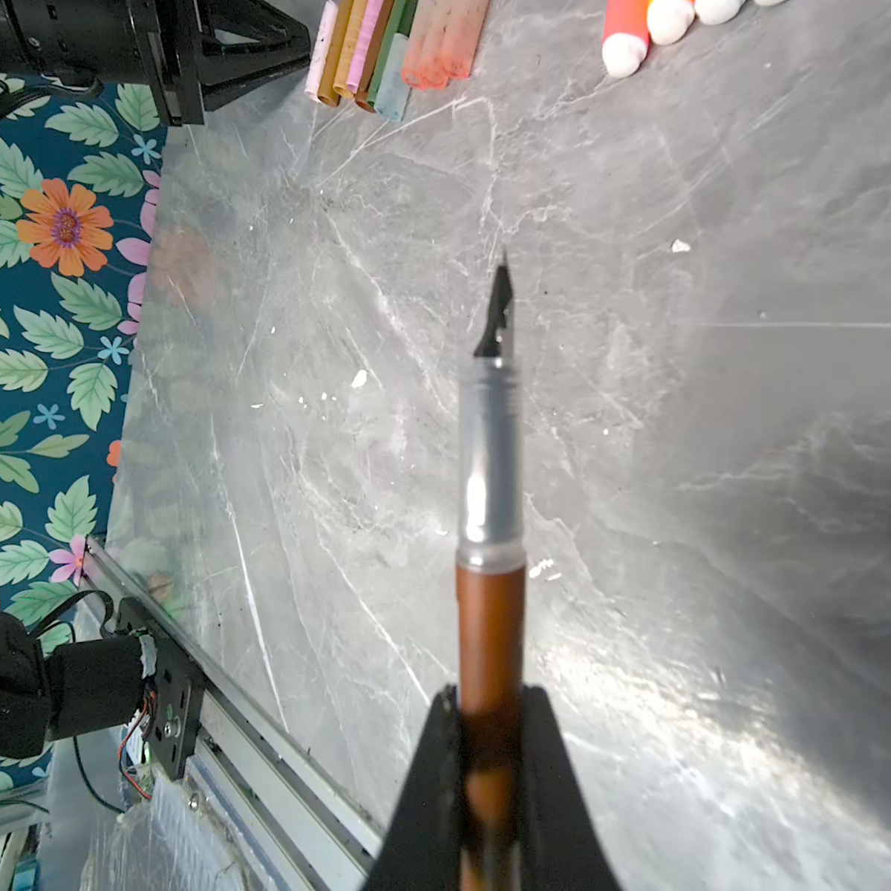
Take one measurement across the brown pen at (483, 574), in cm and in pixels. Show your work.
Actual size ~ 1.0 cm
Edge pixels: (457, 574), (525, 574)
Size in pixels = 525 - 457 = 68 px
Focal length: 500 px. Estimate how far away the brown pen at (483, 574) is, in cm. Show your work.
Distance = focal length * actual size / size in pixels = 500 * 1.0 / 68 = 7.4 cm
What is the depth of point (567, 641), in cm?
17.4
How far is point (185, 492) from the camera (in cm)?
43.7
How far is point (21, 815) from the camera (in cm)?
60.6
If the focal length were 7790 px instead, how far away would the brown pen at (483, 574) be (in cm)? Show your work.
Distance = focal length * actual size / size in pixels = 7790 * 1.0 / 68 = 114.6 cm
